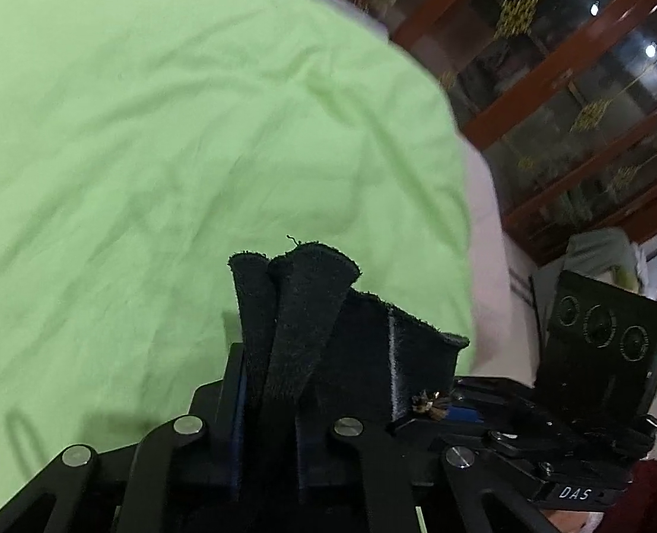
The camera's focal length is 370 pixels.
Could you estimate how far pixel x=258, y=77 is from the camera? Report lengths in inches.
9.4 inches

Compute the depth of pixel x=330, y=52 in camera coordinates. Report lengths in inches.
11.8 inches

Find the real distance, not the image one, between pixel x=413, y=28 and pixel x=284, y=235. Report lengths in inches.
95.2 inches

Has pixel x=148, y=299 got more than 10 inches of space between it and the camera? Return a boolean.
False

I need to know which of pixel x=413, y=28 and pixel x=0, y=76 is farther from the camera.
Pixel x=413, y=28

